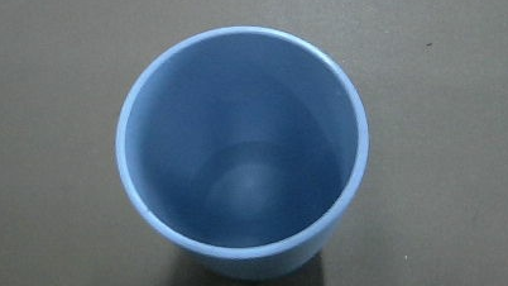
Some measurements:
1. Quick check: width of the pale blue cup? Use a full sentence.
The physical width of the pale blue cup comes out to 0.079 m.
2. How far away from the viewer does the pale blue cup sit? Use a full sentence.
The pale blue cup has a depth from the camera of 0.262 m.
